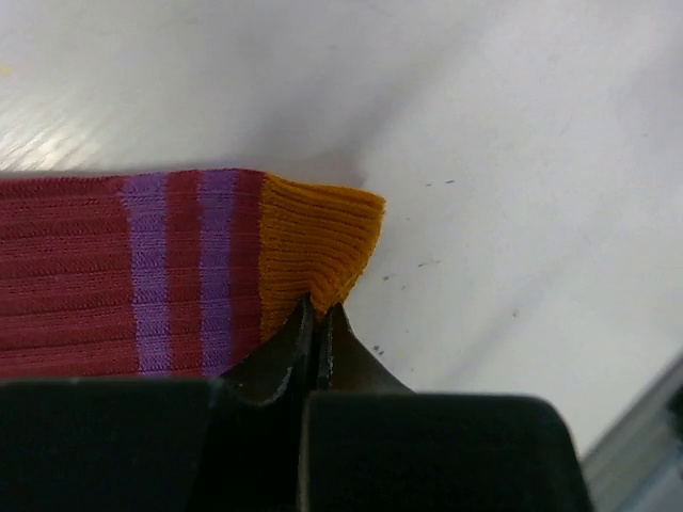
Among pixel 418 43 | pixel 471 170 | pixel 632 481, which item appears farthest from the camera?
pixel 632 481

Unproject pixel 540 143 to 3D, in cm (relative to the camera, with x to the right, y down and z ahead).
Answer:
(8.7, -5.0, 18.0)

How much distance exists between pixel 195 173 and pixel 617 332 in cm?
24.8

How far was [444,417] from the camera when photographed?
32 mm

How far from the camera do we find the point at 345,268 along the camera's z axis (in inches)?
5.68

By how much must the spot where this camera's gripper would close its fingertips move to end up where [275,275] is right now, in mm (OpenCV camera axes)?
(-16, -12, -8)

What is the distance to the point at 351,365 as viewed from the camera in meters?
0.087

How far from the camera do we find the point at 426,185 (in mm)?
165

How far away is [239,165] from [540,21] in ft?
0.427

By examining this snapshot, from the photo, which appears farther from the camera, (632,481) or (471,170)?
(632,481)

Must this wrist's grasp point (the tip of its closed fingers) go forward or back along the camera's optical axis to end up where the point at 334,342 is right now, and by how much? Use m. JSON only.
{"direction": "back", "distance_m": 0.049}

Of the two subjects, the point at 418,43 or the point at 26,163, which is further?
the point at 418,43

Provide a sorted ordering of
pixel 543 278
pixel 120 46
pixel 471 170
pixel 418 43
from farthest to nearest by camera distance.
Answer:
pixel 543 278 > pixel 471 170 > pixel 418 43 > pixel 120 46

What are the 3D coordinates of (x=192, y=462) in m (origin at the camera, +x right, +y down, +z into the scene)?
(-0.011, 0.016, 0.032)

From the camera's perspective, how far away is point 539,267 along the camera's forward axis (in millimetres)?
203

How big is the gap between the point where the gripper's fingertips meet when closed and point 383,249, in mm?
36

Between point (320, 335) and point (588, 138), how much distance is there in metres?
0.161

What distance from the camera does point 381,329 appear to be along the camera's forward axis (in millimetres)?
178

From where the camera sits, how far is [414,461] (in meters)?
0.030

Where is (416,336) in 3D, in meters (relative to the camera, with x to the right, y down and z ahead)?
(0.034, 0.035, 0.187)

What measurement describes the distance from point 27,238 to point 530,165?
0.613ft

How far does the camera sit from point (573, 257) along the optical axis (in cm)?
21.0

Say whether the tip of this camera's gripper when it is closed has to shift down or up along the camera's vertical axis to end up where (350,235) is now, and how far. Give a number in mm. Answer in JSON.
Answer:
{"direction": "up", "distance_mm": 26}

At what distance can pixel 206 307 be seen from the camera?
0.136 metres

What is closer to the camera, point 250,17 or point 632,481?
point 250,17

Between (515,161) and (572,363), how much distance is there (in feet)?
0.428

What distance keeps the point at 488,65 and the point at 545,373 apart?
165 mm
